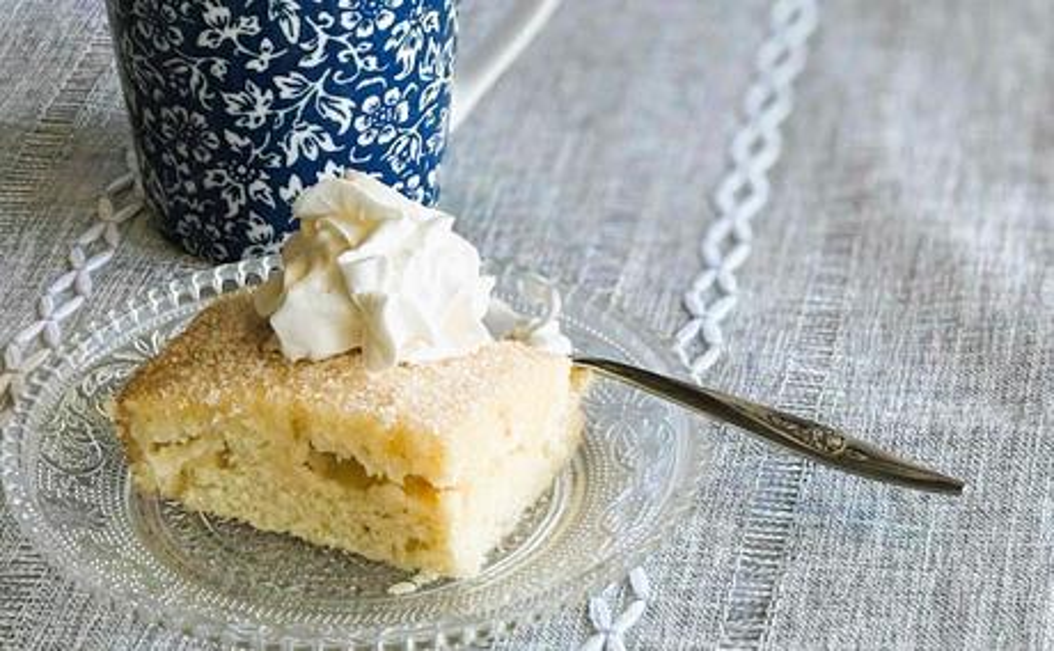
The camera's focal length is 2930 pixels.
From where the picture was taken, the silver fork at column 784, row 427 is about 650 millimetres away.
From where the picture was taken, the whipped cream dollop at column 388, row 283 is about 629 millimetres away.
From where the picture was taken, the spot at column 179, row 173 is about 719 millimetres away.
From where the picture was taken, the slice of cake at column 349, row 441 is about 608 millimetres away.
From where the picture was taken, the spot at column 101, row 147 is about 768 millimetres away.
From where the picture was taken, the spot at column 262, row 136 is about 703 millimetres away.
